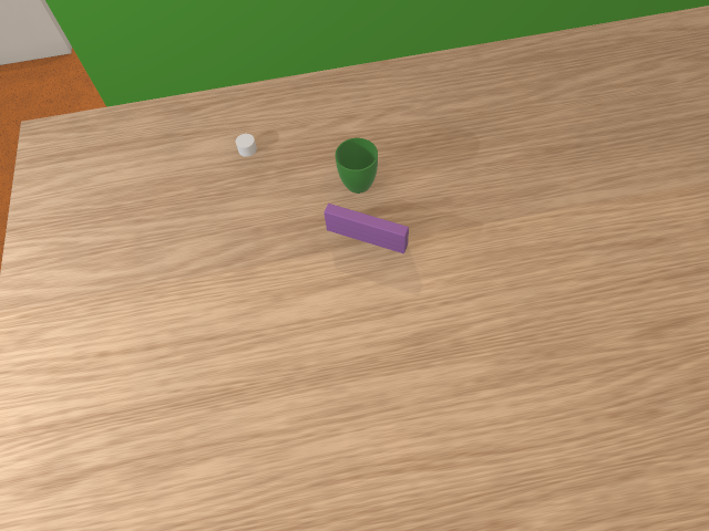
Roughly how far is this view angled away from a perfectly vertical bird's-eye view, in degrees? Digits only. 30
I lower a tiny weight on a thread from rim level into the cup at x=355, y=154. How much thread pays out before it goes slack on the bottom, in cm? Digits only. 4.9
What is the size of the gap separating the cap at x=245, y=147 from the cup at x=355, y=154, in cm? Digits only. 11.7
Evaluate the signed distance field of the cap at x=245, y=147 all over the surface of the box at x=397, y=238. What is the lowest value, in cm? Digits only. 14.4
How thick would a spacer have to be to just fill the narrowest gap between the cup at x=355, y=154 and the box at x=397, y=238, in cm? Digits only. 3.8
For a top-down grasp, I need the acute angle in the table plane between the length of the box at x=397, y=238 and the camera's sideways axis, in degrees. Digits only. 21
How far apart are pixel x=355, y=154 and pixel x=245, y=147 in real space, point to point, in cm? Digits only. 13.7
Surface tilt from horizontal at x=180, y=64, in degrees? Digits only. 90
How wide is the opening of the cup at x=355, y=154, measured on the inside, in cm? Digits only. 4.5
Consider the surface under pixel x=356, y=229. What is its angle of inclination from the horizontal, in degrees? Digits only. 90
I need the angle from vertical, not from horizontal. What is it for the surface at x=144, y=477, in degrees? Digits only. 90
